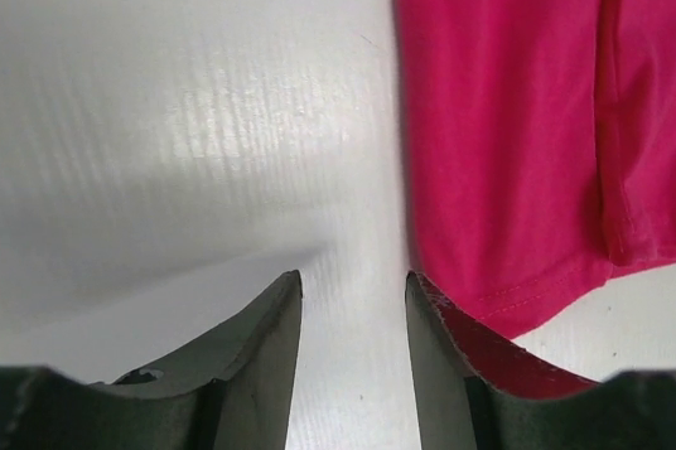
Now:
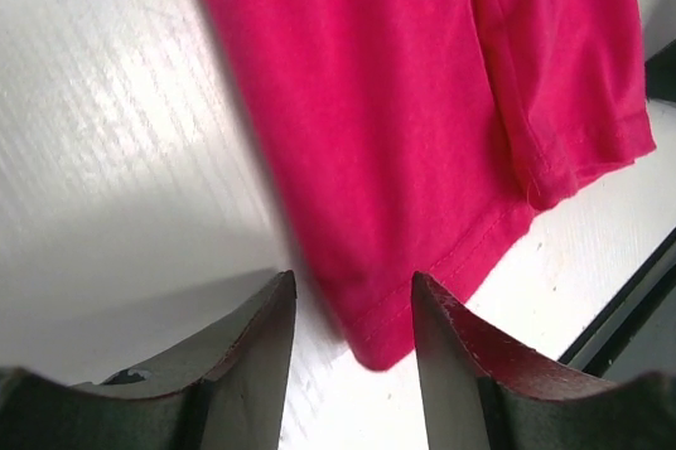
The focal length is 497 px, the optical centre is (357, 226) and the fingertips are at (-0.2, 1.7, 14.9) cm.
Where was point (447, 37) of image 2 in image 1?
[569, 106]
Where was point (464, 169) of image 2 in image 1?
[561, 215]
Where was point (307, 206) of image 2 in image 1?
[432, 206]
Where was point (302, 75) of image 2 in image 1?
[455, 108]
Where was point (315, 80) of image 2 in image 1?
[463, 114]
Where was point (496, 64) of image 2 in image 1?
[604, 136]
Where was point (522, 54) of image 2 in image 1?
[628, 133]
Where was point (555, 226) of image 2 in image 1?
[627, 295]
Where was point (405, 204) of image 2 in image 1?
[508, 228]
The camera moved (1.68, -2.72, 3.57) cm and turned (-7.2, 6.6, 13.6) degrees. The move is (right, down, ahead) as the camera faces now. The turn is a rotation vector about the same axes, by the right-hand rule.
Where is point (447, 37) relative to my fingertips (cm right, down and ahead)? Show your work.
In image 1: (569, 106)
Lens distortion: small
Without the rotation = (569, 106) rotated by (7.2, -6.6, -13.6) degrees = (471, 3)
Disparity in y = 3 - 37 = -34 px
Pixels from centre = 3 - 226 = -223 px
Depth = (focal length * move down - pixels from centre * move ahead) / disparity = (497 * (-2.72) - (-223) * 3.57) / (-34) = (-1351.84 - (-796.11)) / (-34) = -555.73 / (-34) = 16.3 cm
Right of the camera = (x - centre x) * depth / focal length = (447 - 357) * 16.3 / 497 = 3.0 cm
Down from the camera = (y - centre y) * depth / focal length = (37 - 226) * 16.3 / 497 = -6.2 cm
Offset = (right, down, depth) - fingertips = (3.0, -6.2, 16.3) - (-0.2, 1.7, 14.9) = (3.2, -7.9, 1.4) cm
Is that point where the fingertips would close? no
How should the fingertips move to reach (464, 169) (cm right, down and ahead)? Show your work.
In image 1: (561, 215)
Lens distortion: small
Without the rotation = (561, 215) rotated by (7.2, -6.6, -13.6) degrees = (485, 114)
Disparity in y = 114 - 169 = -55 px
Pixels from centre = 114 - 226 = -112 px
Depth = (focal length * move down - pixels from centre * move ahead) / disparity = (497 * (-2.72) - (-112) * 3.57) / (-55) = (-1351.84 - (-399.84)) / (-55) = -952 / (-55) = 17.3 cm
Right of the camera = (x - centre x) * depth / focal length = (464 - 357) * 17.3 / 497 = 3.7 cm
Down from the camera = (y - centre y) * depth / focal length = (169 - 226) * 17.3 / 497 = -2.0 cm
Offset = (right, down, depth) - fingertips = (3.7, -2.0, 17.3) - (-0.2, 1.7, 14.9) = (3.9, -3.7, 2.4) cm
Is that point where the fingertips would close? no
